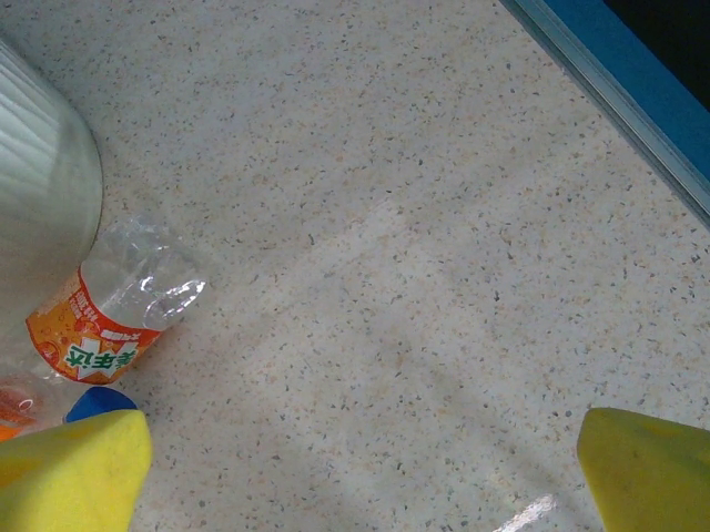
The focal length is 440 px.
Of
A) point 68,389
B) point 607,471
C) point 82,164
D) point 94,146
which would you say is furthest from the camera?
point 94,146

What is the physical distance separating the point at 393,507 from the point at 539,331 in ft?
0.429

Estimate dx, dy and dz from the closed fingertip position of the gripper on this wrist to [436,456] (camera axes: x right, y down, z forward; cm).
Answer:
(4.4, 7.1, 15.3)

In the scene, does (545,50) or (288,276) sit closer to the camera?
(288,276)

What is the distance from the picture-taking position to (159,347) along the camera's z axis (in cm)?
26.9

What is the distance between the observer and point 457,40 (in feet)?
0.973

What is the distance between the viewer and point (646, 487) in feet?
0.240

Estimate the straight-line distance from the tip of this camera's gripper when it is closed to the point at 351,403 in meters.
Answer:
0.168

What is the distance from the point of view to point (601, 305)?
0.256m

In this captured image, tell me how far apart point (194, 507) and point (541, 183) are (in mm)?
286

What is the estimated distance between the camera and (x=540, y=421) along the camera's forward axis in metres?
0.245

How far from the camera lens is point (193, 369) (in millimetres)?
265

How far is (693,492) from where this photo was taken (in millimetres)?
63

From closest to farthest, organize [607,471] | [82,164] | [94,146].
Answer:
[607,471] < [82,164] < [94,146]

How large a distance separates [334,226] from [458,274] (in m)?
0.083

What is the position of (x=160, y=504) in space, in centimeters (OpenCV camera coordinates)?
(-11.5, 13.7, 25.1)

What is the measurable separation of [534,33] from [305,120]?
17.1 centimetres

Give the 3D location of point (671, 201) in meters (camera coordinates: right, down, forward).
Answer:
(0.194, -0.043, 0.265)

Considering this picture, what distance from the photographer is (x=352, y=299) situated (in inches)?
10.50

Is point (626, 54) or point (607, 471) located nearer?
point (607, 471)

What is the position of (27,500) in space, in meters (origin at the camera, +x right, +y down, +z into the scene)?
(-0.047, 0.033, 0.061)

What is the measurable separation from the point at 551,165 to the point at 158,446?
298mm

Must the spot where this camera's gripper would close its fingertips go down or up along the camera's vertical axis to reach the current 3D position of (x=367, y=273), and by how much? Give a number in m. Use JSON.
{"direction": "up", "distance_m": 0.033}

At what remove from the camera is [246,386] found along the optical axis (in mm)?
261

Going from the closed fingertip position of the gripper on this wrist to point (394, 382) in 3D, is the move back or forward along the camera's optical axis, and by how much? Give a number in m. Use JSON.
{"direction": "forward", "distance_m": 0.162}

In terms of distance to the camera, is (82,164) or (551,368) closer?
(551,368)

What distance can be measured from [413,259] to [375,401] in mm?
88
